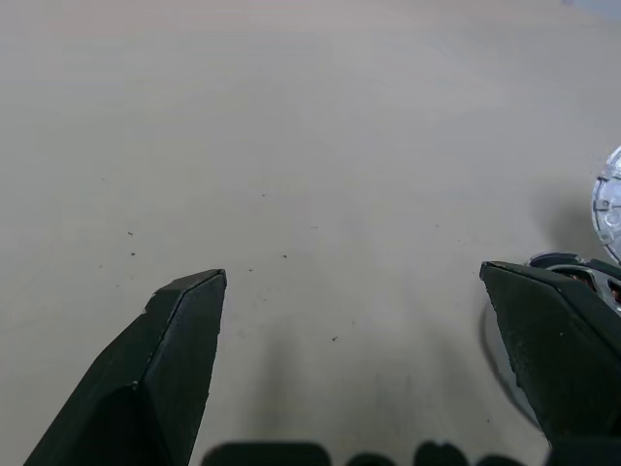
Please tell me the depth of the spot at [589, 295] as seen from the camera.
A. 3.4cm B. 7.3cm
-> B
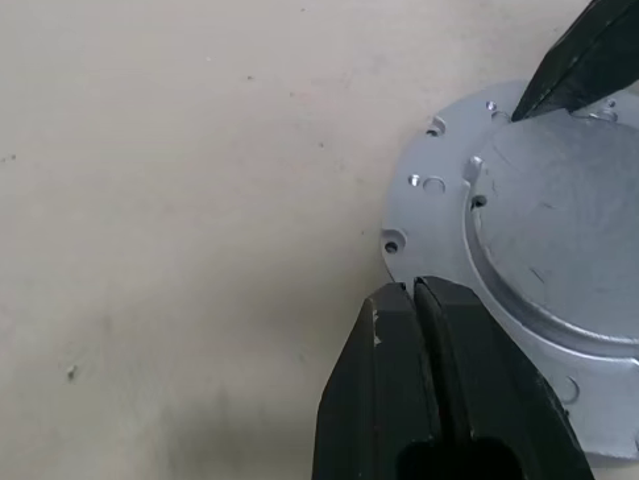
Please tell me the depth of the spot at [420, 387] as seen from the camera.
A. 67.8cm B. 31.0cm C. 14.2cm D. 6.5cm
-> D
